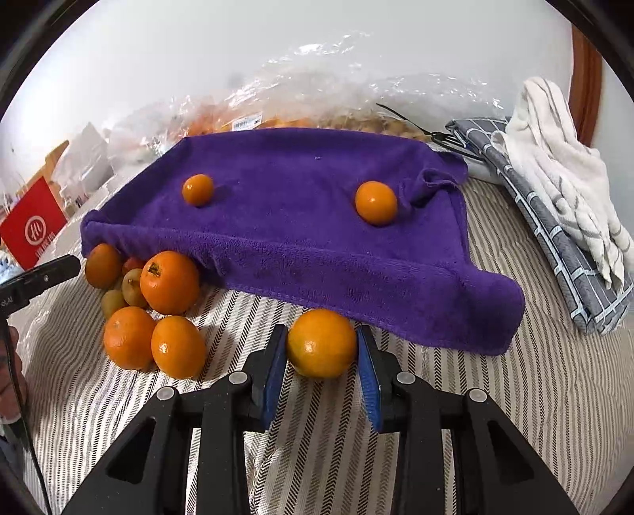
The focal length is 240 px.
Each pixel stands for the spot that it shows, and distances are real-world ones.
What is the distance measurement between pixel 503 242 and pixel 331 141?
21.6cm

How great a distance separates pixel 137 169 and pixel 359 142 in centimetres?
39.5

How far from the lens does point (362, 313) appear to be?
0.134 meters

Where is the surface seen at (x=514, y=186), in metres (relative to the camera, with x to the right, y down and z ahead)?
(0.200, -0.086, 0.184)

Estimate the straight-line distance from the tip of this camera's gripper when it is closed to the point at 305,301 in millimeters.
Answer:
24

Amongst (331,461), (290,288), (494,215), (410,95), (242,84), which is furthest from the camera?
(242,84)

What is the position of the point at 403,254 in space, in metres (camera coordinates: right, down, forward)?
(0.056, -0.010, 0.159)

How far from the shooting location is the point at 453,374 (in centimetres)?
11.1

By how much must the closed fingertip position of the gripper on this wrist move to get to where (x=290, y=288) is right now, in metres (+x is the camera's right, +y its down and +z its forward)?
(-0.019, -0.026, 0.010)

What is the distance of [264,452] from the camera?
8.9 cm

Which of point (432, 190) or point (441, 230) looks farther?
point (432, 190)

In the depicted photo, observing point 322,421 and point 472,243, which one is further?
point 472,243

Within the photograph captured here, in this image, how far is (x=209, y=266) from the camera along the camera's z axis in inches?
5.65

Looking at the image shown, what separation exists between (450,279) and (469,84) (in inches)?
10.98

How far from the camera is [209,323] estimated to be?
138 millimetres

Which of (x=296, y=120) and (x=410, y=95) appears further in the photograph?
(x=296, y=120)

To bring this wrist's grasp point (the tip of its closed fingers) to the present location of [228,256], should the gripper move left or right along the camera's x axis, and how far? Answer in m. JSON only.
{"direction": "left", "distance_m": 0.055}

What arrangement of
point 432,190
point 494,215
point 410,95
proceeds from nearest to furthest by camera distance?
point 432,190 → point 494,215 → point 410,95

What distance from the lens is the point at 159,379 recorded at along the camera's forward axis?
0.111 meters

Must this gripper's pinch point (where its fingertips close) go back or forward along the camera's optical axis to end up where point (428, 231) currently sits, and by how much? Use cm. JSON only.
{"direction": "forward", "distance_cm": 3.0}

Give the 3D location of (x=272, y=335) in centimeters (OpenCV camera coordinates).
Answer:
(-2.2, 2.9, 10.2)

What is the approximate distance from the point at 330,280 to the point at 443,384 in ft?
0.277

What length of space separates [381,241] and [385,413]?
4.96 inches

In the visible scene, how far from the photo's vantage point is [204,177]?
0.204 metres

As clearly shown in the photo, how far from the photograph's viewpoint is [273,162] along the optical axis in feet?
0.873

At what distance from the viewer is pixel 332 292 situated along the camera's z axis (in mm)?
132

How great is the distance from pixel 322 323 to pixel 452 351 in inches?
3.19
